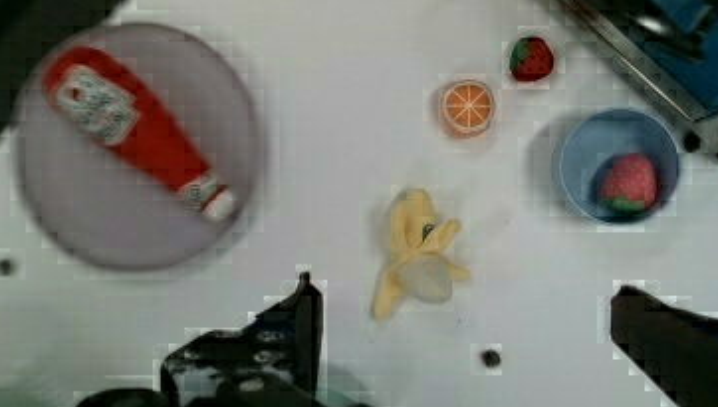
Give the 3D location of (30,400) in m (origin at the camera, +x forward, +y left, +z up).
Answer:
(0.566, 0.305, -0.182)

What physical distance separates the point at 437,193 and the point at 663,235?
220 mm

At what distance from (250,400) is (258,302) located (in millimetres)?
490

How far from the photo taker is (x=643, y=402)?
1.971ft

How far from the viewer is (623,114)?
0.56 meters

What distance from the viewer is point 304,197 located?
57.9 cm

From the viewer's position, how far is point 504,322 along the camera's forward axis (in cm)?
59.0

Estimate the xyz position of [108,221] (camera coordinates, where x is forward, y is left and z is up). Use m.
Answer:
(0.566, 0.233, -0.017)

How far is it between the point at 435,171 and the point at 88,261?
0.34 metres

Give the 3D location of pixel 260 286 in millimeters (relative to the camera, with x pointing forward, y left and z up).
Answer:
(579, 93, -79)

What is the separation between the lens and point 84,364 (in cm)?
56.9

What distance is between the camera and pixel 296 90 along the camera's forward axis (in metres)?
0.58

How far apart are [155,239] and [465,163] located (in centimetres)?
30.2

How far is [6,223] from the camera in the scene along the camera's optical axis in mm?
555

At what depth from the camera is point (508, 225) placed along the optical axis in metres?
0.59

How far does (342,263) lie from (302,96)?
16.3 cm

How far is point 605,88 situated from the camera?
0.59 metres

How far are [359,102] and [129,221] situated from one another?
24.3cm
